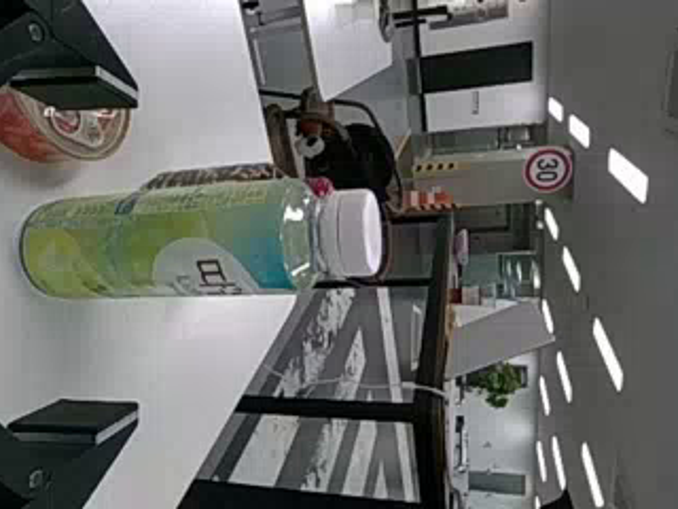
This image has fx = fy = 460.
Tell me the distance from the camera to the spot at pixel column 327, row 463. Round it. 2.8 meters
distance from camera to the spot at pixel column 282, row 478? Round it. 2.2 meters
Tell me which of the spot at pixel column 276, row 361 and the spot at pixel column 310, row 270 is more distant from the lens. The spot at pixel column 276, row 361
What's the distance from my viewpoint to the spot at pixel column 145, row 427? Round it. 0.3 meters
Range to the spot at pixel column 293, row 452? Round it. 2.3 meters
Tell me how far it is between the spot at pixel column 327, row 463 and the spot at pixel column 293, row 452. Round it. 0.5 meters
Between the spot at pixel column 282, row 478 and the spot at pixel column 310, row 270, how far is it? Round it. 2.3 meters
